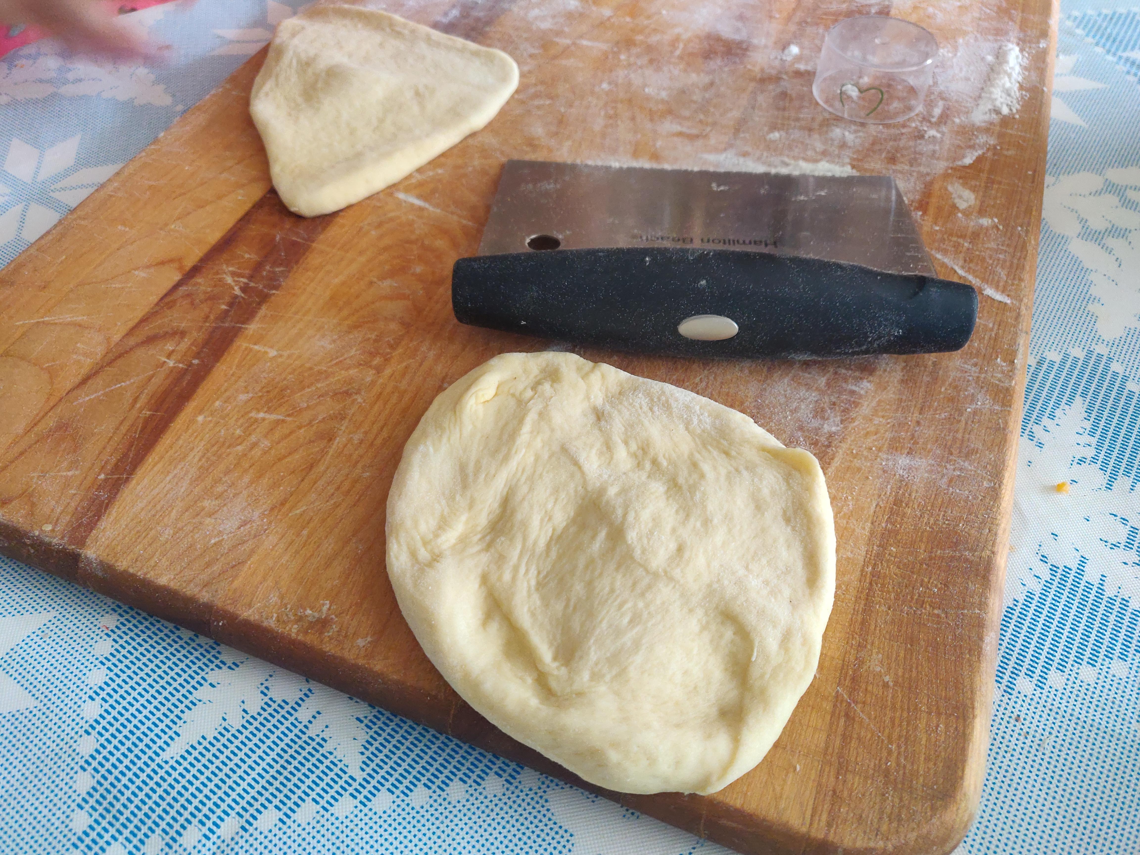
<question>Is the round flattened dough at (613, 569) more than 200 mm wide, edge to edge? Return a boolean.</question>
<answer>False</answer>
<question>longest dimension the black scraper handle
[millimetres] Leave out the unit.</question>
<answer>151</answer>
<question>Give me a length estimate for the bench scraper. [millimetres] Leave out the unit.</question>
<answer>153</answer>
<question>What is the real-world size of the metal scraper blade at its longest (millimetres)? Leave out the unit.</question>
<answer>138</answer>
